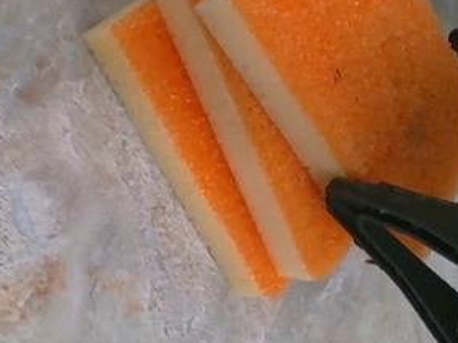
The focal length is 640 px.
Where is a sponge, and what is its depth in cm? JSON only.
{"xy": [135, 51], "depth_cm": 19.9}
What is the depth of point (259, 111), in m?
0.196
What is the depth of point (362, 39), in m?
0.193
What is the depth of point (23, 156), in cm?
19.6
